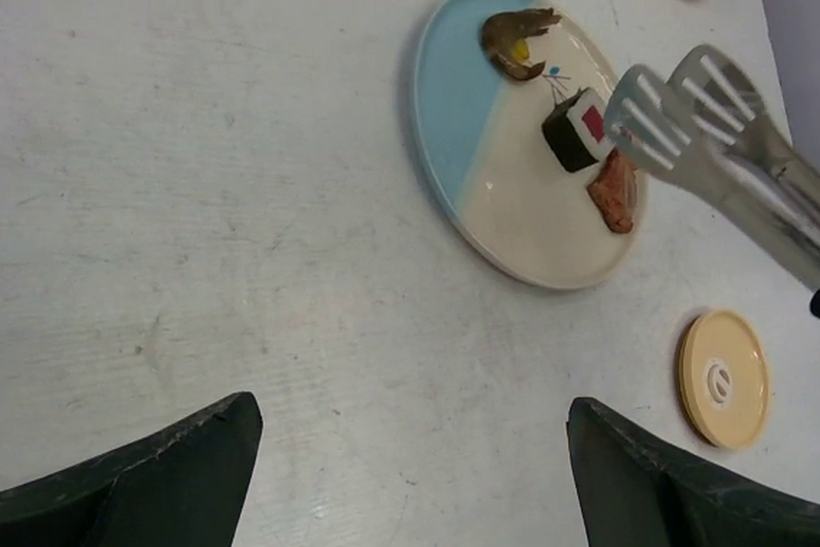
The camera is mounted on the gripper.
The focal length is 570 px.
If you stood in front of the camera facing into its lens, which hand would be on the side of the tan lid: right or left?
Left

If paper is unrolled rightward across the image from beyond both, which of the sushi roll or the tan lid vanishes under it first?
The sushi roll

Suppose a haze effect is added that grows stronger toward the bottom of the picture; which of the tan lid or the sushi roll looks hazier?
The tan lid

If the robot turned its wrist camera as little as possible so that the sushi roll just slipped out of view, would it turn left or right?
Left

